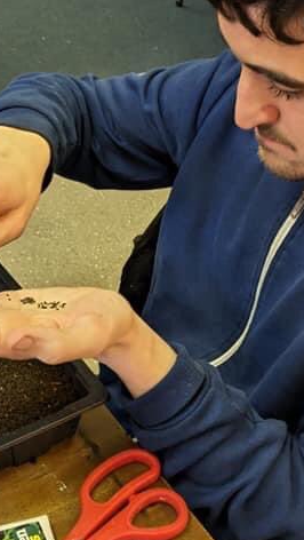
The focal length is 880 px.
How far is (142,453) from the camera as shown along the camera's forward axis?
73cm

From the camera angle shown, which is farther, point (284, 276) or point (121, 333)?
point (284, 276)

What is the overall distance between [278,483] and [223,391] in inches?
3.2

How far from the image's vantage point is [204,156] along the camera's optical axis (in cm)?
97

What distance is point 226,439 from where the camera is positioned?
2.27 feet

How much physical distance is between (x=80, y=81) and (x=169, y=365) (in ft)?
1.62

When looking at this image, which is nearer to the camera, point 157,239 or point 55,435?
point 55,435

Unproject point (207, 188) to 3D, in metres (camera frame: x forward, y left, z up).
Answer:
(0.97, -0.06, 0.09)

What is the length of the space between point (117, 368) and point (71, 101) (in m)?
0.44

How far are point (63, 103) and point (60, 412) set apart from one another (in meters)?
0.43

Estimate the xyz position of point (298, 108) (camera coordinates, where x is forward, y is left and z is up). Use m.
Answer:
(0.72, -0.12, 0.13)

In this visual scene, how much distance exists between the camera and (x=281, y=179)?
34.7 inches

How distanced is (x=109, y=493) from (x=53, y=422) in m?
0.07

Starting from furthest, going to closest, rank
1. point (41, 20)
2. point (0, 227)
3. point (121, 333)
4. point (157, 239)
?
point (41, 20), point (157, 239), point (0, 227), point (121, 333)

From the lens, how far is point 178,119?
101cm

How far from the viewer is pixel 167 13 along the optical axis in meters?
3.15

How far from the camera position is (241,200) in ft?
3.04

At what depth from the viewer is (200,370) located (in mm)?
705

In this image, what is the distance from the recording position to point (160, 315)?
101 centimetres

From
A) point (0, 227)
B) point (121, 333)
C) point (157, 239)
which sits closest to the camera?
point (121, 333)

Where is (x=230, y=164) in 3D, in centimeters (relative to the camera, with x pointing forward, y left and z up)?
(95, -8, 11)

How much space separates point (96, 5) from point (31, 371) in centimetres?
261

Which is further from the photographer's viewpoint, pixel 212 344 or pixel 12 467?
pixel 212 344
